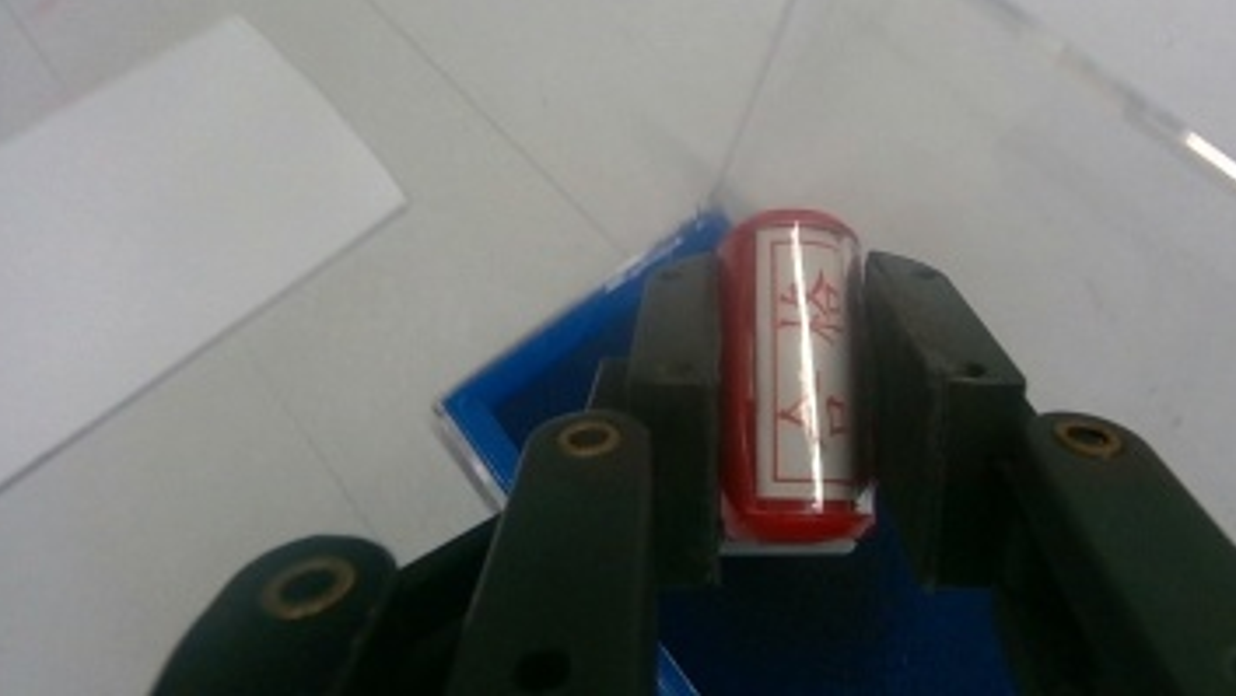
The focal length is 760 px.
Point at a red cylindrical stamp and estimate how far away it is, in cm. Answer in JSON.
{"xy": [793, 480], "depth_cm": 8.4}
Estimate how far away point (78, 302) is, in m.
0.205
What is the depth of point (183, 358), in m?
0.197
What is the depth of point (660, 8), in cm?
25.6
